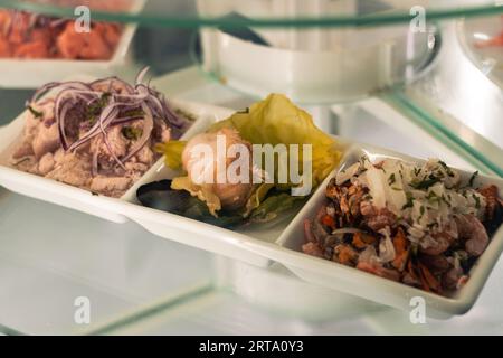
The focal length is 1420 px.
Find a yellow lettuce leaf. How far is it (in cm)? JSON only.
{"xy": [285, 131], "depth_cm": 70.4}
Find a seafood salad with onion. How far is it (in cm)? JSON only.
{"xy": [95, 133], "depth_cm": 71.5}
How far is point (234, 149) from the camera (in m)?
0.677
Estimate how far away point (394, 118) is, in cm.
75.9
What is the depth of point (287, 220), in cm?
67.6
